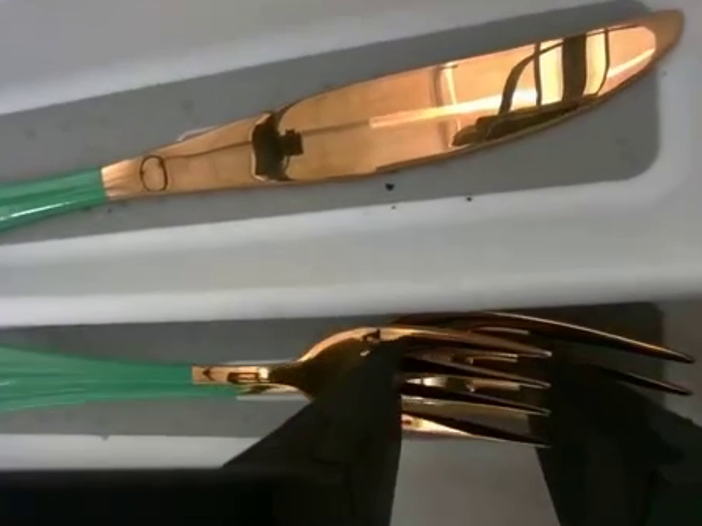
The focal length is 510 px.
Move the jaws to point at the gold knife seen at [378, 107]: how far each way?
A: left by 0.017 m, then down by 0.052 m
B: left by 0.017 m, then up by 0.052 m
B: left by 0.017 m, then up by 0.052 m
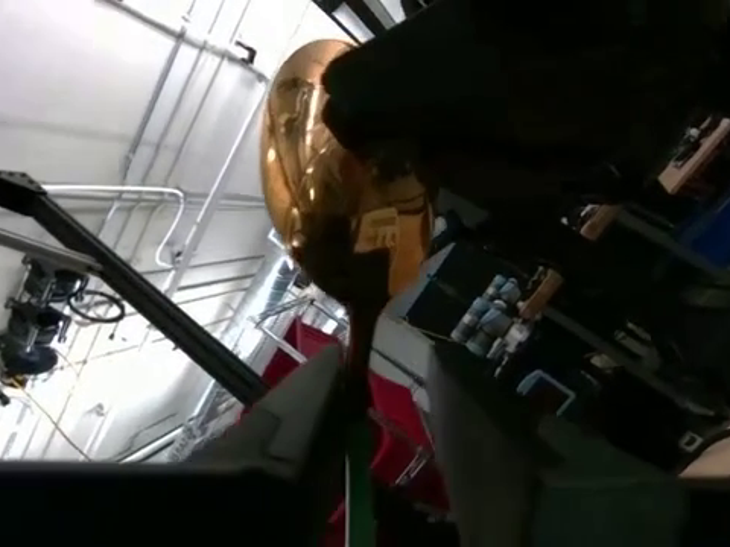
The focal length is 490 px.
Move the jaws to point at the gold bowl seen at [326, 167]: how far each way?
A: left by 0.013 m, then down by 0.042 m
B: left by 0.013 m, then up by 0.042 m
B: left by 0.013 m, then up by 0.042 m
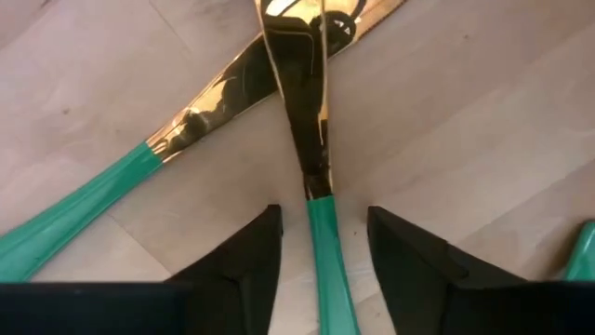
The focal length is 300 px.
Move the jaws to point at the knife seen at [302, 103]: how far each way?
A: left by 0.009 m, then down by 0.042 m
B: left by 0.009 m, then up by 0.042 m
B: left by 0.009 m, then up by 0.042 m
